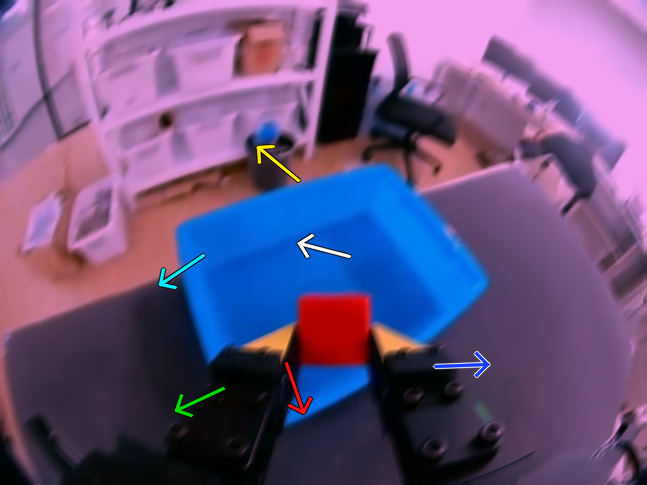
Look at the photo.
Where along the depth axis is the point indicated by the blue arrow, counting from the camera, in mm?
213 mm.
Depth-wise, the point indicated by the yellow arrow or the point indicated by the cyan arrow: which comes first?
The point indicated by the cyan arrow.
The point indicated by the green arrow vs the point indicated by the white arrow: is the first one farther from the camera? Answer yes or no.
No.
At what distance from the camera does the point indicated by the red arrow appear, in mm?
123 mm.
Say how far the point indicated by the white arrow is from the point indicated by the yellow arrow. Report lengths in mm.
1042 mm.
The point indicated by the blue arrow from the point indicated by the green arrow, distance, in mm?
319 mm.
